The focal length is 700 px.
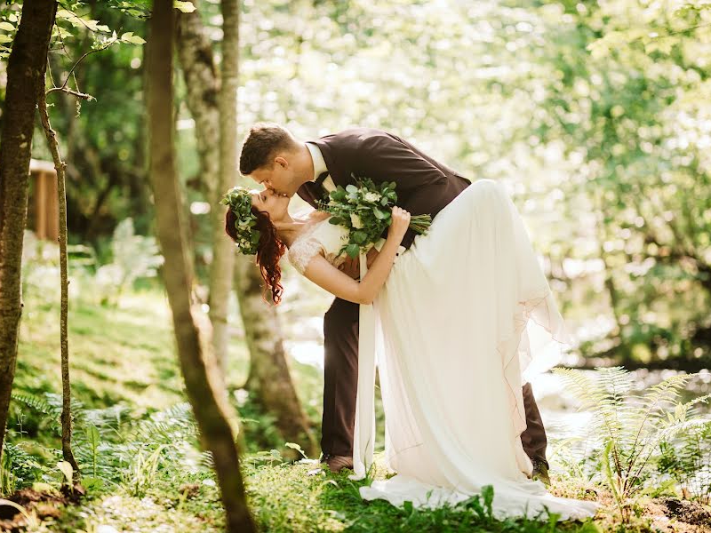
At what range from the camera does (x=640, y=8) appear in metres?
8.94

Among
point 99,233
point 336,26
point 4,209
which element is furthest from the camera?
point 99,233

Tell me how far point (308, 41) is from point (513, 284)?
23.5ft

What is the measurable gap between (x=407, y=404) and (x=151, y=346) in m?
6.00

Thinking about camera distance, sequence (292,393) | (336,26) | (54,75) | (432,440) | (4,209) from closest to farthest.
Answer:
(4,209) → (432,440) → (292,393) → (336,26) → (54,75)

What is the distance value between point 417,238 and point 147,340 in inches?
250

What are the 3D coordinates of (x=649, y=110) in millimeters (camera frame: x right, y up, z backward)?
(4692, 2492, -11217)

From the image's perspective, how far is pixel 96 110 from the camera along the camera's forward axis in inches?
633

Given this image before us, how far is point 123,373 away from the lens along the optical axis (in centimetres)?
785

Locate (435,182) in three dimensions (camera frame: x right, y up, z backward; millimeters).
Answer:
(466, 487, -4057)

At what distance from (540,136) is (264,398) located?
681cm

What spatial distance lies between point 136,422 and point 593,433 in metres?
3.51

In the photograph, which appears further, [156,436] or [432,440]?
[156,436]

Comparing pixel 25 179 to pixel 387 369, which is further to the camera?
pixel 387 369

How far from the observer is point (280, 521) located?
3.27 meters

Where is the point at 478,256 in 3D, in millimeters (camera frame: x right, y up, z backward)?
(685, 57, -3894)

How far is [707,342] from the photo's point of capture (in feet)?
42.7

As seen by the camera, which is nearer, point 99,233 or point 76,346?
point 76,346

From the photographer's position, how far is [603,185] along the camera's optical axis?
1203 cm

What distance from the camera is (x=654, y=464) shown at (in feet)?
14.8

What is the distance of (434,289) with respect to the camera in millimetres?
3924

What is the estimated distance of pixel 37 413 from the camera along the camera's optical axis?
19.0 feet

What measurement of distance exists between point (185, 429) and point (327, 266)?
178 cm
